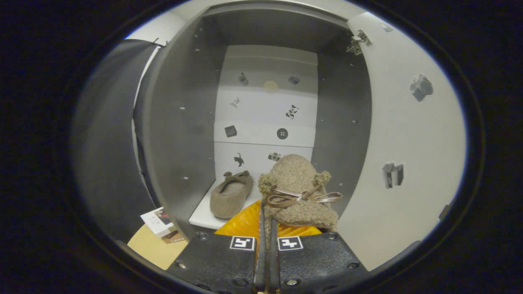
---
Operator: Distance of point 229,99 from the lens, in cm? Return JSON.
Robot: {"result_cm": 43.2}
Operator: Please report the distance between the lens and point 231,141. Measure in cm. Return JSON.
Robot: {"result_cm": 45.7}
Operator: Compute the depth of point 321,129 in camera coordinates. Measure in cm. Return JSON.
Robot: {"result_cm": 40.6}
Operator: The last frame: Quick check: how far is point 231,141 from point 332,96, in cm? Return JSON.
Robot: {"result_cm": 36.1}
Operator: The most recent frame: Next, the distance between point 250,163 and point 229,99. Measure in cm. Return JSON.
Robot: {"result_cm": 26.9}
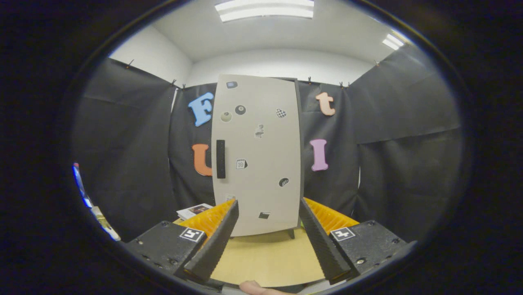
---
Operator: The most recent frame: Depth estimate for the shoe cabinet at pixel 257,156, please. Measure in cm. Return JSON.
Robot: {"result_cm": 48.7}
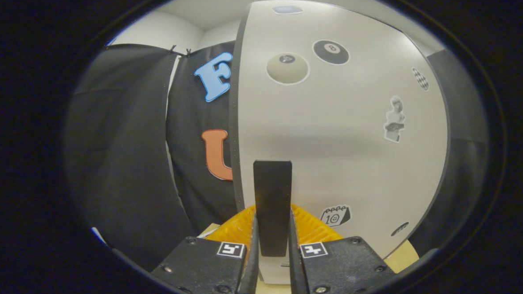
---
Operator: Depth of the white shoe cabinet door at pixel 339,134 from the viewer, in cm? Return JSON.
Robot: {"result_cm": 13.0}
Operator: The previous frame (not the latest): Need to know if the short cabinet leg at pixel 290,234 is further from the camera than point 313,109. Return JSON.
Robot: {"result": false}
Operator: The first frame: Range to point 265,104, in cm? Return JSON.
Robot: {"result_cm": 44.0}
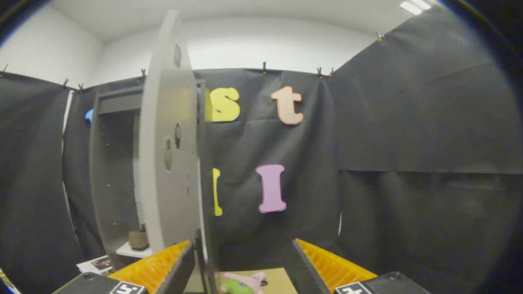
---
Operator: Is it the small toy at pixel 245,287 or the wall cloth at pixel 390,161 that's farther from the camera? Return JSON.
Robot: {"result": "wall cloth"}
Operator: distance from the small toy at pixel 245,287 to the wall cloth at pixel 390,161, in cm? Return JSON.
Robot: {"result_cm": 91.5}
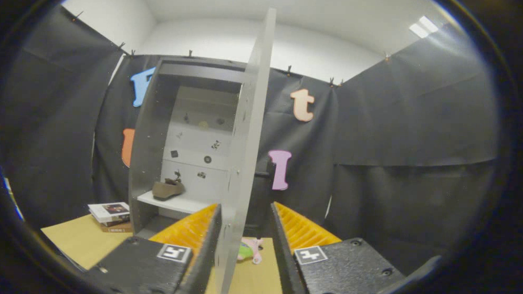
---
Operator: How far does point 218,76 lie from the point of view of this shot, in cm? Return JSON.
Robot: {"result_cm": 38.0}
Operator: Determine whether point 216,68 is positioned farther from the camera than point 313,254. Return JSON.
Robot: {"result": true}
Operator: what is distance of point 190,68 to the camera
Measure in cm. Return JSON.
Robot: {"result_cm": 37.0}
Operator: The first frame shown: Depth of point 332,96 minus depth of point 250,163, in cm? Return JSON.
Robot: {"result_cm": -14.4}
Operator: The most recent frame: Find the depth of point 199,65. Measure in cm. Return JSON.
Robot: {"result_cm": 37.6}
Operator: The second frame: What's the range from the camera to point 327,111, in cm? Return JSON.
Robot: {"result_cm": 115.5}
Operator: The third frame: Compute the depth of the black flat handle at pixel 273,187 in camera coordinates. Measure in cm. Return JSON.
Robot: {"result_cm": 10.9}
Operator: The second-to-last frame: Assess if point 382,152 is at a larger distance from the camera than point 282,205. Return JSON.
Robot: {"result": false}
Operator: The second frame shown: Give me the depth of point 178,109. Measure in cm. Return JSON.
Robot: {"result_cm": 107.5}
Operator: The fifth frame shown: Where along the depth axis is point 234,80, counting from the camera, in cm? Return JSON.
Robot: {"result_cm": 38.6}
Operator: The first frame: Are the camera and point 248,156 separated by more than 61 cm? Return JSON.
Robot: {"result": false}
